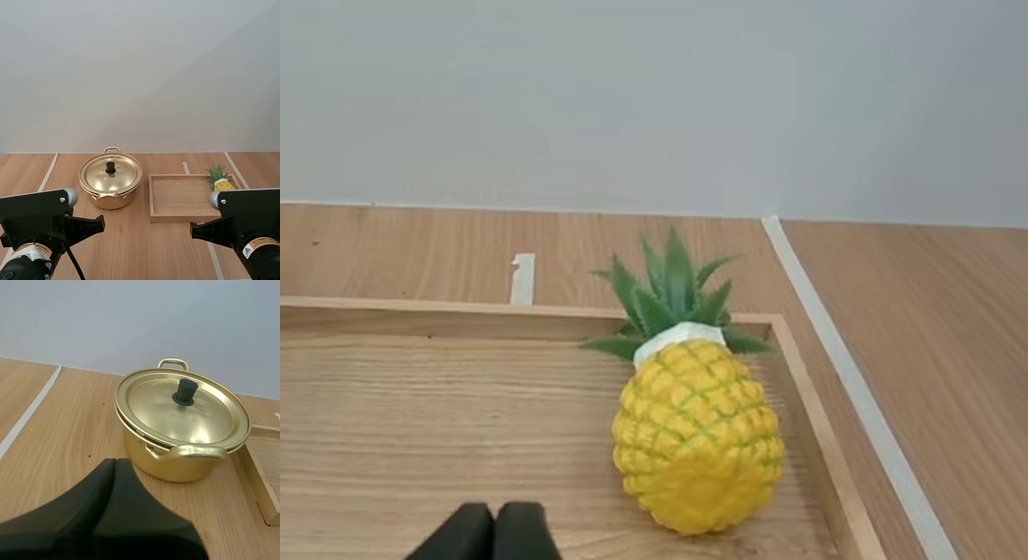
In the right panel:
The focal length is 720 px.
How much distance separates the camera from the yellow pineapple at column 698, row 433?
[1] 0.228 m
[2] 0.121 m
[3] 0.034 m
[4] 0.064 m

[1]

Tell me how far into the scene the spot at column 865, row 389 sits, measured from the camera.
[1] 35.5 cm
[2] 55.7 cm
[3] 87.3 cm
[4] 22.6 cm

[1]

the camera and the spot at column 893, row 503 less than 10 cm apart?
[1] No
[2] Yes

[1]

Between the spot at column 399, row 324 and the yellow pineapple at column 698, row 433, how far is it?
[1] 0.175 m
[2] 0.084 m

[1]

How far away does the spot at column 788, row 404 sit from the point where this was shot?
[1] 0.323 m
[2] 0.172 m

[1]

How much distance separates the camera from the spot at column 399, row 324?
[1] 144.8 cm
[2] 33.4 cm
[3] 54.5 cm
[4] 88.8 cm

[2]

